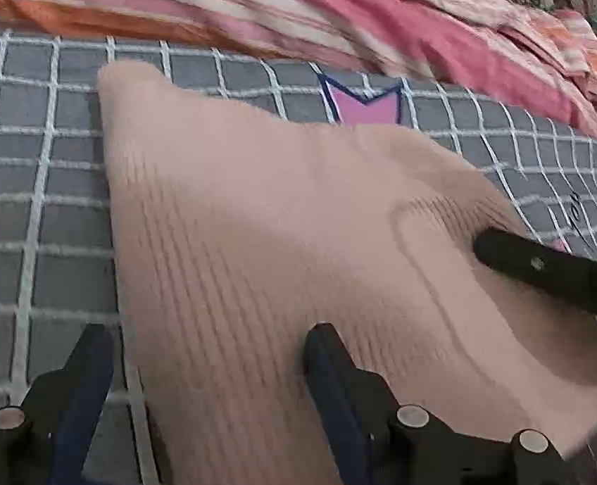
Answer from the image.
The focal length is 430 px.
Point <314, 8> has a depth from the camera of thirty-four centimetres.
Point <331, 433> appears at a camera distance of ten centimetres.
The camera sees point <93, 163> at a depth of twenty-four centimetres.
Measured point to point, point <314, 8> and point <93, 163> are twenty-three centimetres apart.
